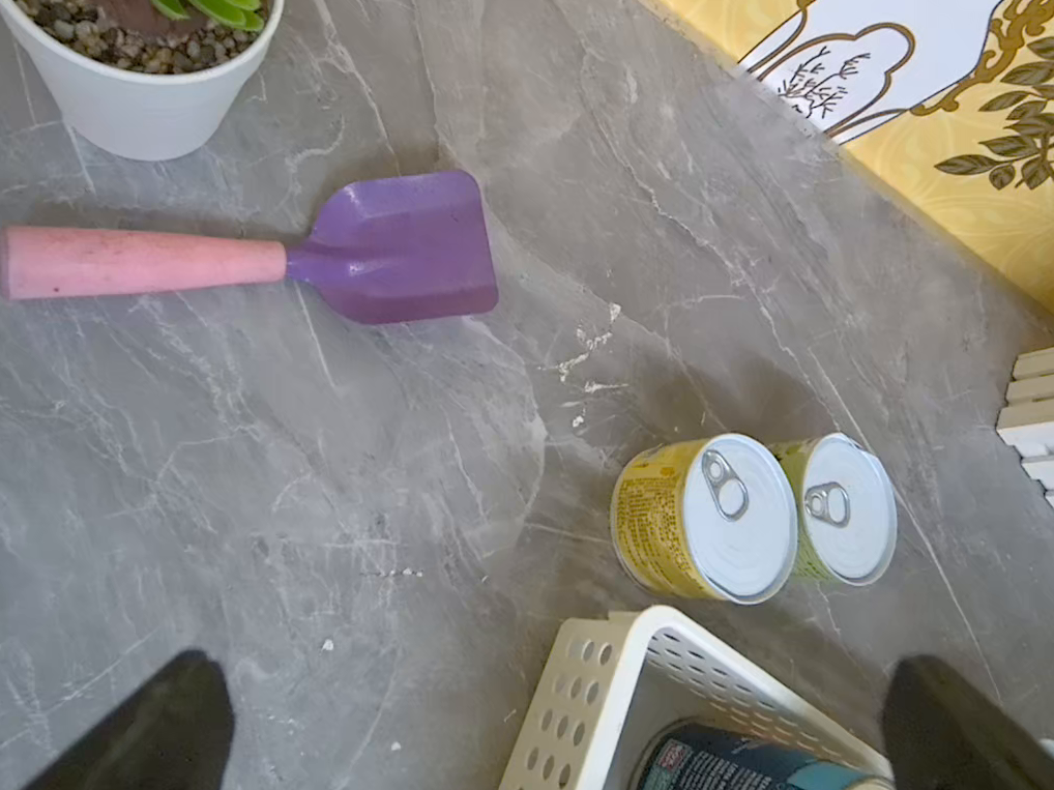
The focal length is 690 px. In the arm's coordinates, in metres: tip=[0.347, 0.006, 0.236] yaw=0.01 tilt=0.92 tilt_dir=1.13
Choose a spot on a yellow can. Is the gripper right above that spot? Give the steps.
Yellow can: at (702, 502)
Where the gripper would land: (269, 599)
Error right in the picture ≈ 0.182 m
Error up in the picture ≈ 0.038 m
Picture right, in the arm's axes = (cos(yaw), sin(yaw)) = (cos(0.01), sin(0.01)) = (1.000, 0.010)
Picture up, in the arm's axes = (-sin(yaw), cos(yaw)) = (-0.010, 1.000)
Move = error right × picture right + error up × picture up = 0.182 × (1.000, 0.010) + 0.038 × (-0.010, 1.000) = (0.182, 0.040) m
New position = tip + move = (0.347, 0.006) + (0.182, 0.040) = (0.529, 0.046) m
Length of the move = √(0.182² + 0.040²) = 0.186 m
Lined up (within 0.02 m)? 0.186 ≥ 0.02, so no
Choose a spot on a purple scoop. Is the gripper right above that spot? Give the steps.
Purple scoop: at (391, 256)
Where the gripper would land: (269, 599)
Error right in the picture ≈ 0.036 m
Error up in the picture ≈ 0.146 m
Picture right, in the arm's axes = (cos(yaw), sin(yaw)) = (cos(0.01), sin(0.01)) = (1.000, 0.010)
Picture up, in the arm's axes = (-sin(yaw), cos(yaw)) = (-0.010, 1.000)
Move = error right × picture right + error up × picture up = 0.036 × (1.000, 0.010) + 0.146 × (-0.010, 1.000) = (0.035, 0.146) m
New position = tip + move = (0.347, 0.006) + (0.035, 0.146) = (0.382, 0.152) m
Length of the move = √(0.035² + 0.146²) = 0.150 m
Lined up (within 0.02 m)? 0.150 ≥ 0.02, so no
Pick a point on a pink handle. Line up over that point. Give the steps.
Pink handle: at (47, 260)
Where the gripper would land: (269, 599)
Error right in the picture ≈ -0.096 m
Error up in the picture ≈ 0.111 m
Picture right, in the arm's axes = (cos(yaw), sin(yaw)) = (cos(0.01), sin(0.01)) = (1.000, 0.010)
Picture up, in the arm's axes = (-sin(yaw), cos(yaw)) = (-0.010, 1.000)
Move = error right × picture right + error up × picture up = -0.096 × (1.000, 0.010) + 0.111 × (-0.010, 1.000) = (-0.097, 0.110) m
New position = tip + move = (0.347, 0.006) + (-0.097, 0.110) = (0.250, 0.116) m
Length of the move = √((-0.097)² + 0.110²) = 0.147 m
Lined up before moving (within 0.02 m)? 0.147 ≥ 0.02, so no
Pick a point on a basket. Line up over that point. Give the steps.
Basket: at (613, 662)
Where the gripper would land: (269, 599)
Error right in the picture ≈ 0.118 m
Error up in the picture ≈ -0.021 m
Picture right, in the arm's axes = (cos(yaw), sin(yaw)) = (cos(0.01), sin(0.01)) = (1.000, 0.010)
Picture up, in the arm's axes = (-sin(yaw), cos(yaw)) = (-0.010, 1.000)
Move = error right × picture right + error up × picture up = 0.118 × (1.000, 0.010) + (-0.021) × (-0.010, 1.000) = (0.118, -0.020) m
New position = tip + move = (0.347, 0.006) + (0.118, -0.020) = (0.465, -0.014) m
Length of the move = √(0.118² + (-0.020)²) = 0.120 m
Lined up before moving (within 0.02 m)? 0.120 ≥ 0.02, so no
